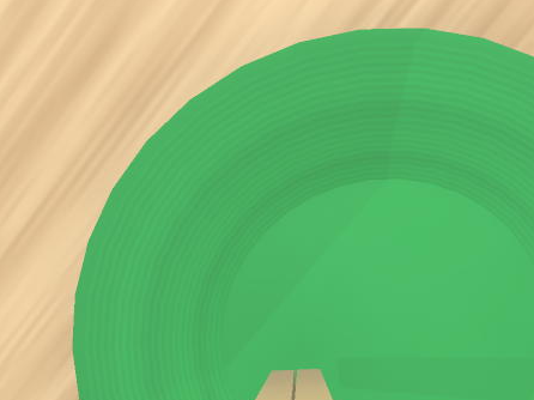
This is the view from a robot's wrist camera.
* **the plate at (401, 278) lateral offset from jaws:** Right: 3 cm
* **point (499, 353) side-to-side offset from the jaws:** Right: 6 cm
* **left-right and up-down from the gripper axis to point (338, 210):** Right: 1 cm; up: 5 cm
